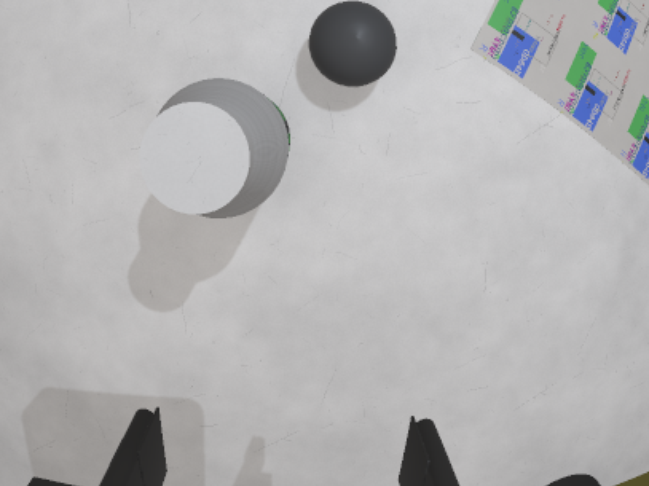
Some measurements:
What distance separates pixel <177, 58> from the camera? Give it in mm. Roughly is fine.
Depth: 231 millimetres.
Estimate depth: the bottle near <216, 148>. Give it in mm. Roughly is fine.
That's 119 millimetres.
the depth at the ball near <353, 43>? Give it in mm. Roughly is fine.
Close to 196 millimetres.
